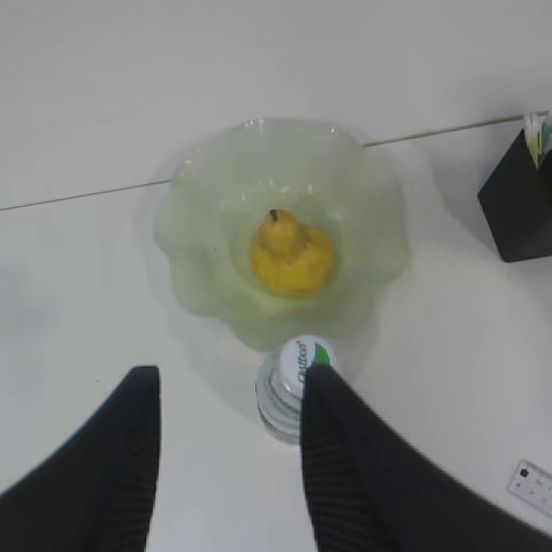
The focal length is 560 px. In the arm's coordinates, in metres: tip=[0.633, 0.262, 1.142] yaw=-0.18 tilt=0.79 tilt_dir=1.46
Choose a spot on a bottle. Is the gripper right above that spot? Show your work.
Bottle: at (281, 378)
Spot straight below the gripper: (251, 483)
Gap right in the image ≈ 0.020 m
Gap up in the image ≈ 0.048 m
Image right, in the arm's axes = (cos(yaw), sin(yaw)) = (cos(-0.18), sin(-0.18)) = (0.984, -0.179)
Image up, in the arm's axes = (-sin(yaw), cos(yaw)) = (0.179, 0.984)
Move = gap right × image right + gap up × image up = 0.020 × (0.984, -0.179) + 0.048 × (0.179, 0.984) = (0.028, 0.044) m
Goal = tip + move = (0.633, 0.262) + (0.028, 0.044) = (0.661, 0.306) m
Distance to move = √(0.028² + 0.044²) = 0.052 m
Lined up (within 0.02 m)? 0.052 ≥ 0.02, so no
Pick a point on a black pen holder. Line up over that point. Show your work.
Black pen holder: at (534, 207)
Spot straight below the gripper: (251, 483)
Gap right in the image ≈ 0.221 m
Gap up in the image ≈ 0.197 m
Image right, in the arm's axes = (cos(yaw), sin(yaw)) = (cos(-0.18), sin(-0.18)) = (0.984, -0.179)
Image up, in the arm's axes = (-sin(yaw), cos(yaw)) = (0.179, 0.984)
Move = gap right × image right + gap up × image up = 0.221 × (0.984, -0.179) + 0.197 × (0.179, 0.984) = (0.253, 0.154) m
Goal = tip + move = (0.633, 0.262) + (0.253, 0.154) = (0.886, 0.416) m
Distance to move = √(0.253² + 0.154²) = 0.296 m
Lined up before moving (within 0.02 m)? 0.296 ≥ 0.02, so no
